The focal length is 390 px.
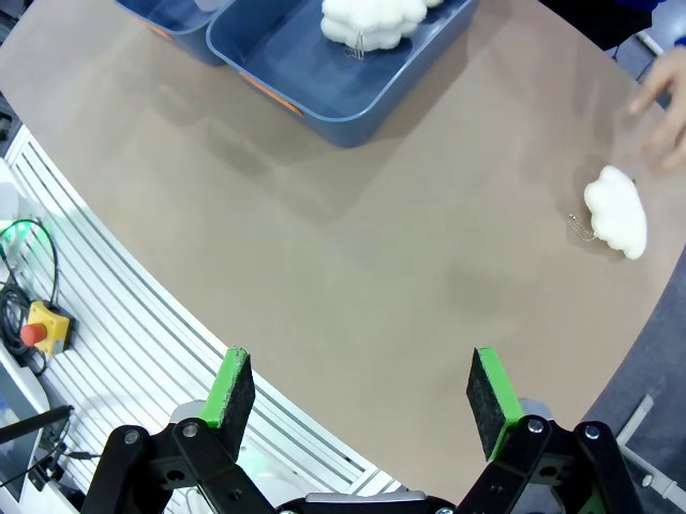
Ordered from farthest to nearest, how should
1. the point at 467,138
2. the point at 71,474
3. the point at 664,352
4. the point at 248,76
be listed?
the point at 664,352 → the point at 71,474 → the point at 467,138 → the point at 248,76

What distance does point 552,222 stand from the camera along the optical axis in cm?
38.5

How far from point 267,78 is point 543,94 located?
32.7cm

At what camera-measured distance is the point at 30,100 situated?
457 millimetres

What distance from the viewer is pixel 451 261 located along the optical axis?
394 millimetres

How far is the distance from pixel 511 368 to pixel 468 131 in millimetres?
264

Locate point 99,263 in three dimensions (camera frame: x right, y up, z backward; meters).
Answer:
(-0.429, 0.001, -0.588)

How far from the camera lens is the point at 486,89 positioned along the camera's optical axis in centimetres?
39.4

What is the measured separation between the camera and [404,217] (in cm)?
39.9

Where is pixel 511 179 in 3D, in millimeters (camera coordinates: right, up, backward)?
(183, 93, -390)

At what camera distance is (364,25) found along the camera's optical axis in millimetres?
329

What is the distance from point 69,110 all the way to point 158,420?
1.709ft

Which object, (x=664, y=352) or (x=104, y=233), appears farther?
(x=664, y=352)

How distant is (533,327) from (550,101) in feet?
0.869

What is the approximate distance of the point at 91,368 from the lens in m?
0.587

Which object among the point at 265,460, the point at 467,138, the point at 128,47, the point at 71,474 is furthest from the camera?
the point at 71,474

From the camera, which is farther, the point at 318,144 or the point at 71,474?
the point at 71,474

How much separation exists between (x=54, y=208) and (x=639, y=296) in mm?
962

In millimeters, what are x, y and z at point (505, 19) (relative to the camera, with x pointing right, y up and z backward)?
(205, 311, -394)

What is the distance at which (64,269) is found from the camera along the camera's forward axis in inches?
23.48

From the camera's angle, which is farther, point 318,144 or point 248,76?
point 318,144

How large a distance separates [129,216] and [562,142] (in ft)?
1.725

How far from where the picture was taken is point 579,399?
1.233 ft
